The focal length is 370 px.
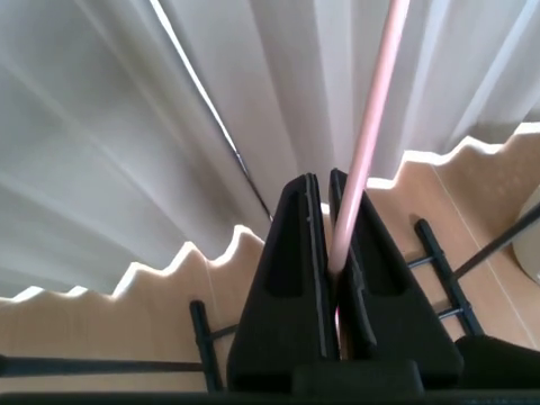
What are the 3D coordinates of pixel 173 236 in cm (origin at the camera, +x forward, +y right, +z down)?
(104.7, -26.7, 9.3)

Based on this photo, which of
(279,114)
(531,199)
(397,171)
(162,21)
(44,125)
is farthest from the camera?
(397,171)

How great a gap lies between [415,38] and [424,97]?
0.24 metres

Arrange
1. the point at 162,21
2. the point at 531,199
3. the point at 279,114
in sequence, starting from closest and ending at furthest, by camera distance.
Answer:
the point at 162,21, the point at 279,114, the point at 531,199

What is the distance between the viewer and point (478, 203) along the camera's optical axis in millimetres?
1144

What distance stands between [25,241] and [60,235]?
0.07m

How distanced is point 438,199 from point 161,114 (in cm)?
91.3

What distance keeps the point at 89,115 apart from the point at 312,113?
1.379 ft

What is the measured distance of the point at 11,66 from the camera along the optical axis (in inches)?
19.94

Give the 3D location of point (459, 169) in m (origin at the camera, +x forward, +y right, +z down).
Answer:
(1.204, 0.641, -0.114)

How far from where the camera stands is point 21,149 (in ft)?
2.07

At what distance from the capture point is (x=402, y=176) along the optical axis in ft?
4.03

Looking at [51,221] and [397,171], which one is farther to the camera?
[397,171]

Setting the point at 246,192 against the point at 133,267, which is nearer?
the point at 246,192

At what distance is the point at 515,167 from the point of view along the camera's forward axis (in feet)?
3.85

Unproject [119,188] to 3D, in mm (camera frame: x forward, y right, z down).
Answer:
(807, -320, -32)

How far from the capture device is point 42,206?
0.78 meters

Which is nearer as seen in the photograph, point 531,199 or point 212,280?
point 531,199

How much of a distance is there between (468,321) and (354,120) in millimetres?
640

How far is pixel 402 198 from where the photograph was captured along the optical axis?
1198mm

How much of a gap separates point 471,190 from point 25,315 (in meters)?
1.54

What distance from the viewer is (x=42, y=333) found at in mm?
1239

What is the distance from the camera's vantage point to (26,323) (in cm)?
126.4
